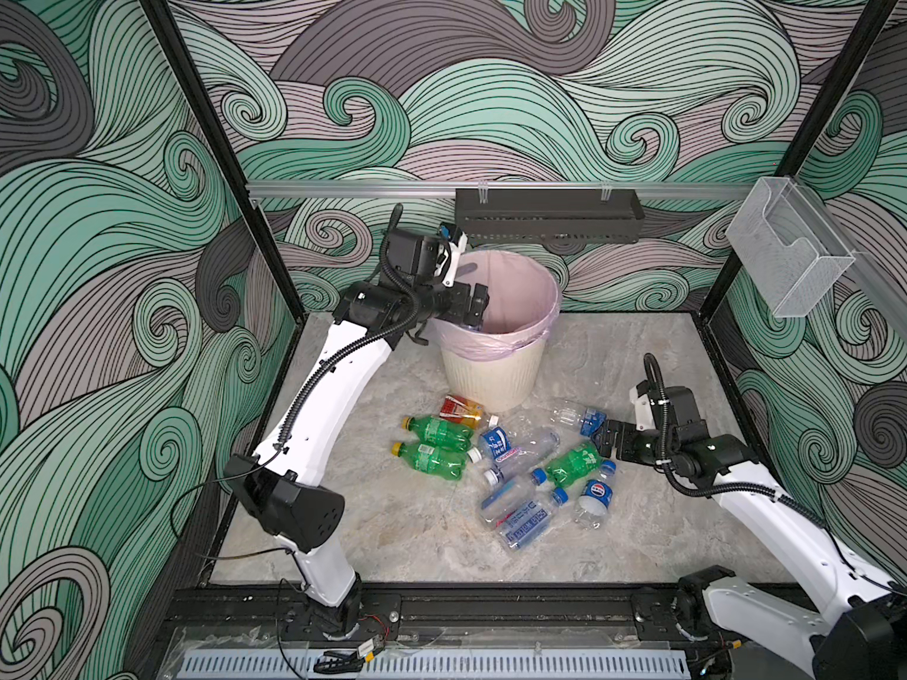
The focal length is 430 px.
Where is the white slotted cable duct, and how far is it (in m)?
(625, 663), 0.709 m
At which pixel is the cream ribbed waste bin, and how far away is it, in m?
(511, 384), 0.937 m
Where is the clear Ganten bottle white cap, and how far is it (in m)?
(519, 445), 0.921 m
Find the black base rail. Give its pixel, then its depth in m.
(394, 614), 0.744 m
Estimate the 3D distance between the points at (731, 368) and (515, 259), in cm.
68.8
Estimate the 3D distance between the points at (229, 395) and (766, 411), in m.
1.244
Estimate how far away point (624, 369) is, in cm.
110.9
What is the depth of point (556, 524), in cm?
84.9
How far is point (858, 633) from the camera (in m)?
0.382
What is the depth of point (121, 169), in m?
0.664
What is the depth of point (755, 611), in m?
0.548
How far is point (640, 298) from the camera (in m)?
1.252
